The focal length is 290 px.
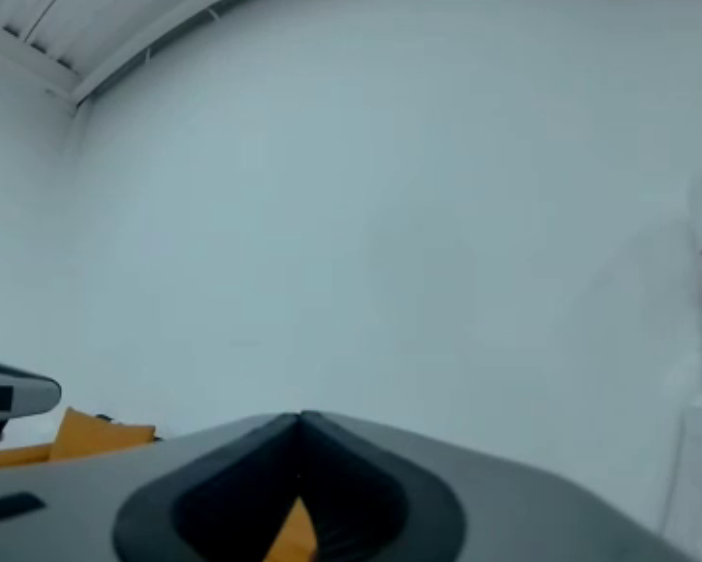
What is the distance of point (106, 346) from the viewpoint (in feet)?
3.124

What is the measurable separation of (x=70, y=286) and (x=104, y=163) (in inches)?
27.59

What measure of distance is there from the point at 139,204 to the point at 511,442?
1479 mm

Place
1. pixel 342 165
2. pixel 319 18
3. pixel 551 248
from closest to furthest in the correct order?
pixel 551 248, pixel 342 165, pixel 319 18

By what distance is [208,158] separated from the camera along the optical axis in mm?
913

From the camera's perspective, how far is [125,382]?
90.1 cm

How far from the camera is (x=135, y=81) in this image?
1192 mm

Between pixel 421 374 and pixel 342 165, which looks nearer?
pixel 421 374

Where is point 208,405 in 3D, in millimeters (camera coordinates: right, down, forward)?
(-433, 398, 797)

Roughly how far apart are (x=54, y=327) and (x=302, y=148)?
1685 mm

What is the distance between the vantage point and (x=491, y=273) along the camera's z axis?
642 mm

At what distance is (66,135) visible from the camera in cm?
116.7

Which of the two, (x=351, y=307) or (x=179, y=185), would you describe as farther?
(x=179, y=185)

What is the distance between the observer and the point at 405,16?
0.777 m

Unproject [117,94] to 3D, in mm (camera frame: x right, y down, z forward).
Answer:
(-1420, -1167, 1235)

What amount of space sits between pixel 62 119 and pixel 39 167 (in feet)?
1.273

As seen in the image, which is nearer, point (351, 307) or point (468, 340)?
point (468, 340)

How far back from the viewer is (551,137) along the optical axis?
629 mm

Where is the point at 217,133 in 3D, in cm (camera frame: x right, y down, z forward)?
(-48.4, -55.2, 91.9)

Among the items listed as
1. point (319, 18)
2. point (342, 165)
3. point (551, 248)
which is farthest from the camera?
point (319, 18)

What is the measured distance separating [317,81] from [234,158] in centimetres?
38.3

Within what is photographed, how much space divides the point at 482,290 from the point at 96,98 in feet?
8.273

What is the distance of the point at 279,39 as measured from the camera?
910 mm
